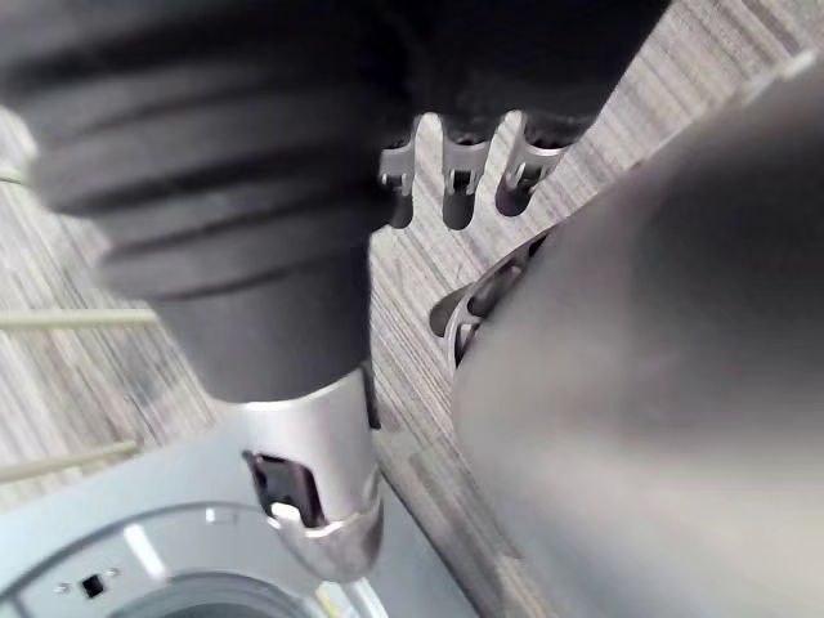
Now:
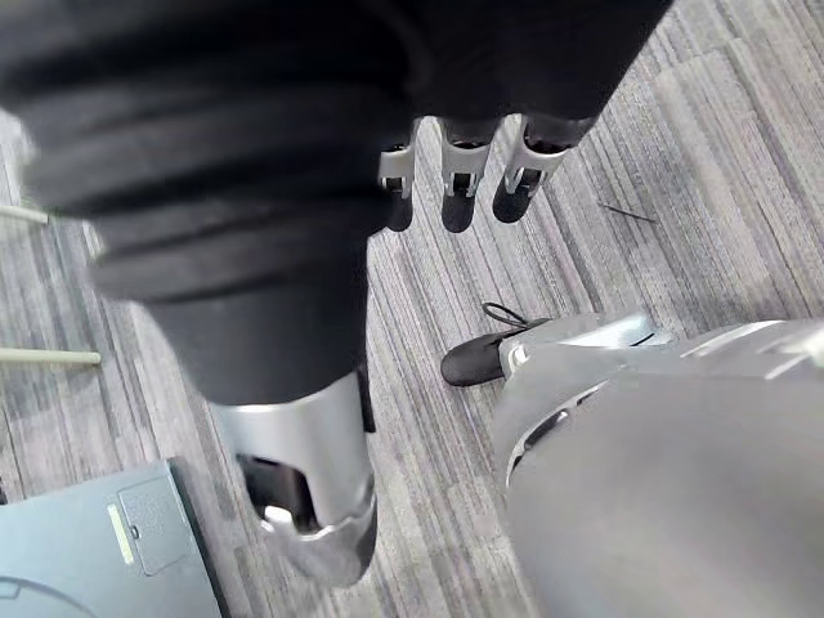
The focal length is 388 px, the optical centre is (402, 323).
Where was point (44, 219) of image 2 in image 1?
hidden
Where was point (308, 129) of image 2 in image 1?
on the gripper
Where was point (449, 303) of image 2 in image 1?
hidden
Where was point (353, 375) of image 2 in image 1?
on the gripper
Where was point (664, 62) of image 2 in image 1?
out of view
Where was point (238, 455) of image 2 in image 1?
on the gripper
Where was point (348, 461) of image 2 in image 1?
on the gripper
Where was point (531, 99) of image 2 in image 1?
on the gripper
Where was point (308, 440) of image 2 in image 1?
on the gripper
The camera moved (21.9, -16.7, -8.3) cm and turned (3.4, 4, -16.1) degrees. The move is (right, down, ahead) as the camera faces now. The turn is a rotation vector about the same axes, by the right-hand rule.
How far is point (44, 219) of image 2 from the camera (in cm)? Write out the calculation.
Match in image 1: hidden, so can't triangulate
Estimated depth ≈ 84.5 cm
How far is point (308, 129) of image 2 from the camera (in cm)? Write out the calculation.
Match in image 1: it moves with the camera, so can't triangulate
Estimated depth ≈ 4.6 cm
